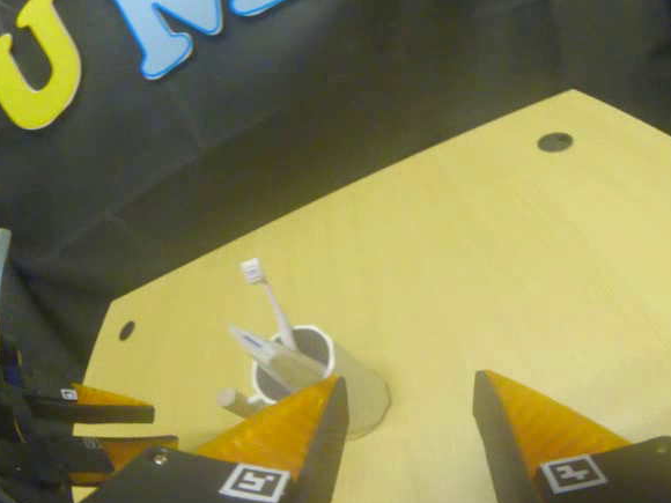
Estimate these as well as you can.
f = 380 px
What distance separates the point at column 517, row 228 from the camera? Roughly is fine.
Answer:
389 millimeters
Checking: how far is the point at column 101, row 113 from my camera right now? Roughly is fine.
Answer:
569 millimeters
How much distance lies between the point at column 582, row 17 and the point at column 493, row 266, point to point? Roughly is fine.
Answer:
556 millimeters
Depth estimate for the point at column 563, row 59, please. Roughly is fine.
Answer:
507 millimeters
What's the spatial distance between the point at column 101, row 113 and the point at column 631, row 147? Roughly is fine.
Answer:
902 millimeters
